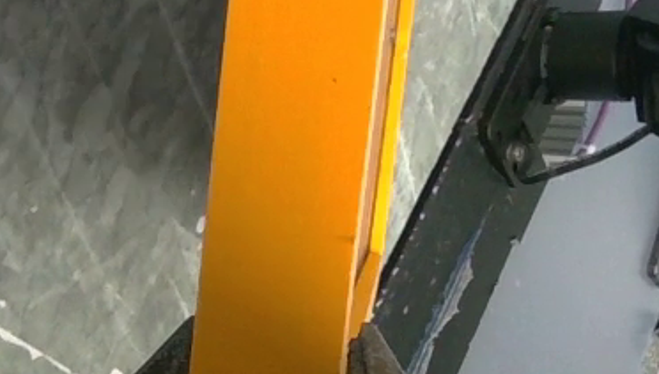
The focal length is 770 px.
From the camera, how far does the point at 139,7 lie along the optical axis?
308 mm

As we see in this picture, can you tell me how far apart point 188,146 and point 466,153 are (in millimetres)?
235

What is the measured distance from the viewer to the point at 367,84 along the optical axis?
9.5cm

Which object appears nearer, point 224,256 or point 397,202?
point 224,256

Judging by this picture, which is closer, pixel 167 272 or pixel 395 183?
pixel 167 272

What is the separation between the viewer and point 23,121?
0.275 m

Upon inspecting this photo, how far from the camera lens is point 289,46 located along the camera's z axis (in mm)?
95

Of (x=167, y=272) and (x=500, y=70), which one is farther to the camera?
(x=500, y=70)

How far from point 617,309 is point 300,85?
0.761m

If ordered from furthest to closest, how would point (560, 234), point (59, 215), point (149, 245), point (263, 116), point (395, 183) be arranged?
point (560, 234)
point (395, 183)
point (149, 245)
point (59, 215)
point (263, 116)

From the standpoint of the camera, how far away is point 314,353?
96mm

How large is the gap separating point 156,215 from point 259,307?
0.236m

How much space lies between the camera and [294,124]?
0.096 m

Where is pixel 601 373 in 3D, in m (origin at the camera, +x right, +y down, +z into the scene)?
(0.276, 0.189, 0.768)

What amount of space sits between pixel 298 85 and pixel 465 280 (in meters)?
0.441

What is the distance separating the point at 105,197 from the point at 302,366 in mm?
225

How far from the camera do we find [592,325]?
2.387 ft

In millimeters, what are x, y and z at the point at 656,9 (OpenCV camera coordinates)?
(208, -112, 499)

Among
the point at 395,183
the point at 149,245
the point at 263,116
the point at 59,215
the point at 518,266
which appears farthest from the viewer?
the point at 518,266

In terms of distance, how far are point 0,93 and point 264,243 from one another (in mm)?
205

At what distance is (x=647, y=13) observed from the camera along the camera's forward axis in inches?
19.66

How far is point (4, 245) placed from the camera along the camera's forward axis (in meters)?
0.272

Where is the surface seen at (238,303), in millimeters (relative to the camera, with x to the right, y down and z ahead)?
(-12, 15, 96)
